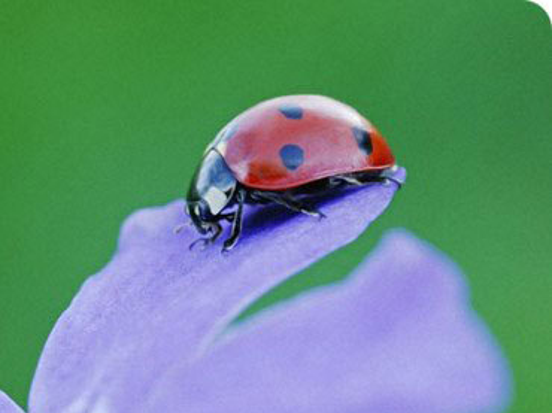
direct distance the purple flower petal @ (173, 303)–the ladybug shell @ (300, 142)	1.3 cm.
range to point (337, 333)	4.8 cm.
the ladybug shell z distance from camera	6.5 cm.
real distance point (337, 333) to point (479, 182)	4.2 cm.
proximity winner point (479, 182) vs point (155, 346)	Point (155, 346).
